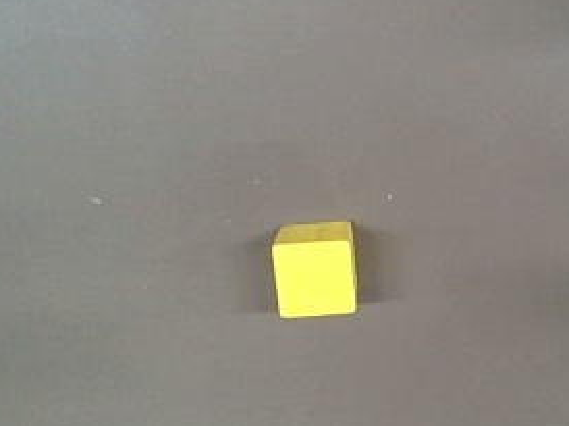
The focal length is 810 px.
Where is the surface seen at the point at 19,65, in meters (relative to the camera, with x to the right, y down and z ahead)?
(-0.173, -0.098, 0.553)

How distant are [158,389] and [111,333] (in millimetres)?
53

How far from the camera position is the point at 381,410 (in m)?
0.585

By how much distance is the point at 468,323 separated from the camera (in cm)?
56.2

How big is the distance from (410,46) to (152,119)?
0.586 feet

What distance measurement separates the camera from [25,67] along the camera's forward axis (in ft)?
1.814

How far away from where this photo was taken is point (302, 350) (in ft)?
1.902

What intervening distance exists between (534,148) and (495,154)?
0.027m

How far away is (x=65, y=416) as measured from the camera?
611 mm

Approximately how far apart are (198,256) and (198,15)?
16.4 cm

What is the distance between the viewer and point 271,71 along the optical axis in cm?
53.6

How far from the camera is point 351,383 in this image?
0.582 meters

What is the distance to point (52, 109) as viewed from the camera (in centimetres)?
55.7

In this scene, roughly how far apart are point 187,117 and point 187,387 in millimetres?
195

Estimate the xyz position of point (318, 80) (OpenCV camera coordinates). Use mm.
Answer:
(23, -88, 534)

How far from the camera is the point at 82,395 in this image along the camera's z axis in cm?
60.5

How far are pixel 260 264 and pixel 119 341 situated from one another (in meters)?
0.117

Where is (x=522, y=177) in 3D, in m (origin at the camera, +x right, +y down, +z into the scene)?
(0.162, -0.024, 0.534)
